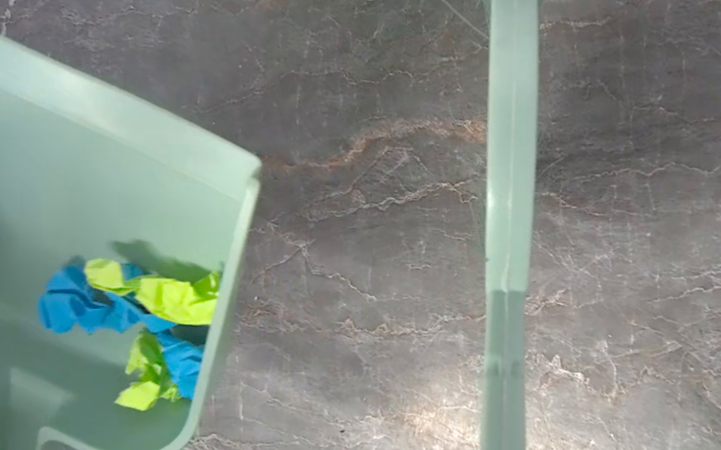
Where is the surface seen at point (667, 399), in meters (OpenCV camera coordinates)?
(0.146, 0.079, 0.218)

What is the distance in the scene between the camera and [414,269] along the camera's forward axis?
29.7 cm

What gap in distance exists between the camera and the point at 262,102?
0.360 meters

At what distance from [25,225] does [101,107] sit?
7.5 centimetres

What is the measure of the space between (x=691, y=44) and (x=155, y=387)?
10.73 inches

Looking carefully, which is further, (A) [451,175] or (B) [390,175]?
(B) [390,175]

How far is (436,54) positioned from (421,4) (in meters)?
0.029

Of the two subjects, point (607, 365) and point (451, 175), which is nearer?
point (607, 365)

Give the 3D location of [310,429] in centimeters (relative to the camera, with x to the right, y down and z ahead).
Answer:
(-2.7, 11.8, 33.3)

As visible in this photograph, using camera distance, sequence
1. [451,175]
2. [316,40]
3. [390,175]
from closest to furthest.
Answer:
1. [451,175]
2. [390,175]
3. [316,40]

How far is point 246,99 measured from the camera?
1.205 feet

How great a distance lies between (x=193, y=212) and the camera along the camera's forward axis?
0.195m

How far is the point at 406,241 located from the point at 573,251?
0.096m

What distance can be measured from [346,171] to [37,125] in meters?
0.153

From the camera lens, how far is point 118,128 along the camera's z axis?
18.8 cm

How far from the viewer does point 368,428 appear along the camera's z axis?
0.310 m

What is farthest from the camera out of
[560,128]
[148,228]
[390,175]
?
[390,175]

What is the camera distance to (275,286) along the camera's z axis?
1.150 ft

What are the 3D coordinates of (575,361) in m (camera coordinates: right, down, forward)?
(0.109, 0.065, 0.244)

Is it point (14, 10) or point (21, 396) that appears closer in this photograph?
point (21, 396)

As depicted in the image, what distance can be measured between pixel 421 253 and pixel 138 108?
0.518 feet

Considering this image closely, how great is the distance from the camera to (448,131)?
288 mm

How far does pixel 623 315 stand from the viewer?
23.1cm
